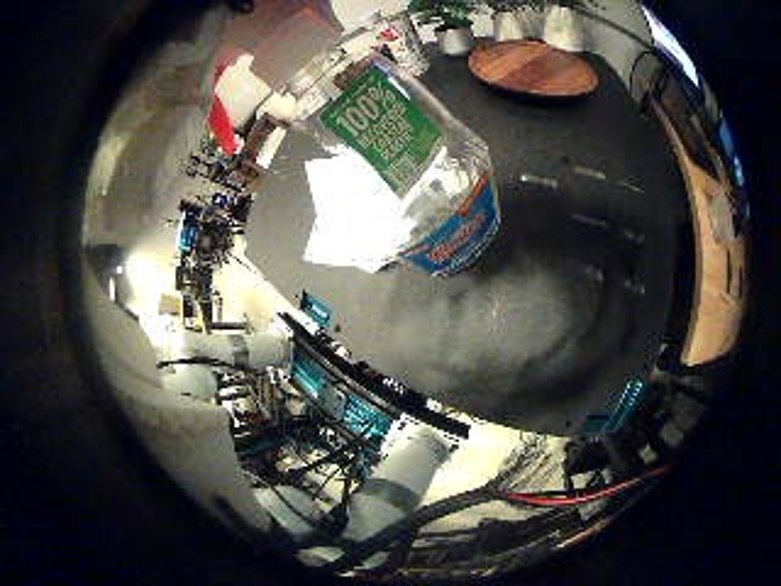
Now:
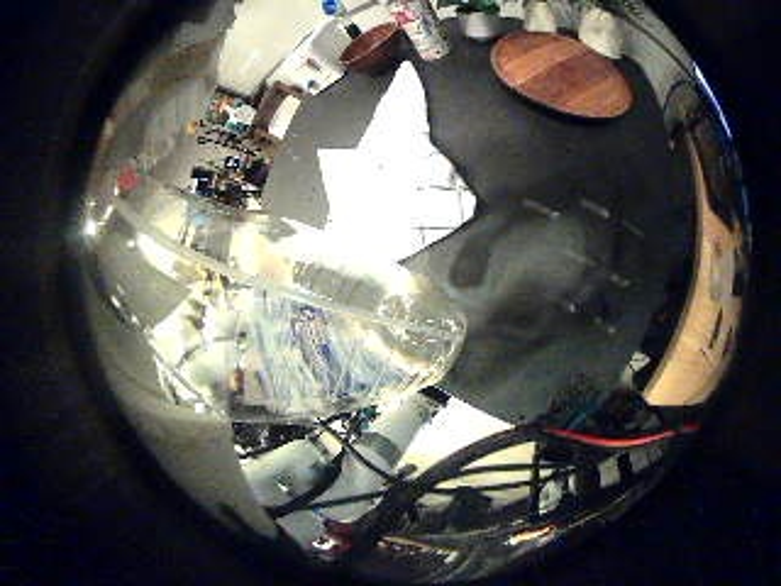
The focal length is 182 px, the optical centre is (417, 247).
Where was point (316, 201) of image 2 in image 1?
[302, 213]
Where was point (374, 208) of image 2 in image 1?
[363, 201]
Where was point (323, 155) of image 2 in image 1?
[310, 166]
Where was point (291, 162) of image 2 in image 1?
[278, 182]
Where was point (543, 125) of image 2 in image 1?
[523, 112]
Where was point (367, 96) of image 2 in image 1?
hidden
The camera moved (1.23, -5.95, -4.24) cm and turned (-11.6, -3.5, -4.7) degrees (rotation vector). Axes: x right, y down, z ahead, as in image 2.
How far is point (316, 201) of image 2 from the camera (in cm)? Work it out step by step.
Match in image 1: (302, 213)
Lens distortion: too large to triangulate
Estimated depth ≈ 41.1 cm
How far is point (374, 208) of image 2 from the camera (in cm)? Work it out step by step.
Match in image 1: (363, 201)
Lens distortion: small
Without the rotation = (363, 201) rotated by (11.6, 3.5, 4.7) degrees = (377, 156)
Disparity in y = 156 - 208 = -52 px
Pixels from centre = 156 - 247 = -91 px
Depth = (focal length * move down - pixels from centre * move ahead) / disparity = (182 * (-5.95) - (-91) * (-4.24)) / (-52) = (-1082.9 - 385.84) / (-52) = -1468.74 / (-52) = 28.2 cm
